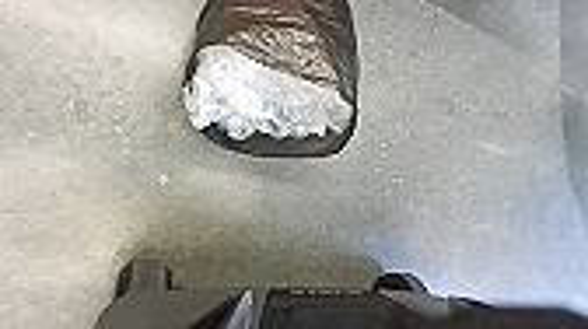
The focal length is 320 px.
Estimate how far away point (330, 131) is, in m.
0.529
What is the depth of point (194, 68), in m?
0.446
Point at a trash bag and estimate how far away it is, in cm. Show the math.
Position in the image: (271, 82)
Endpoints: (187, 78), (355, 78)
Apparent size = 355 - 187 = 168 px
Real size: about 23.7 cm
Distance from the camera = focal length * real size / apparent size = 320 * 23.7 / 168 = 45.1 cm
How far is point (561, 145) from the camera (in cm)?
129.1
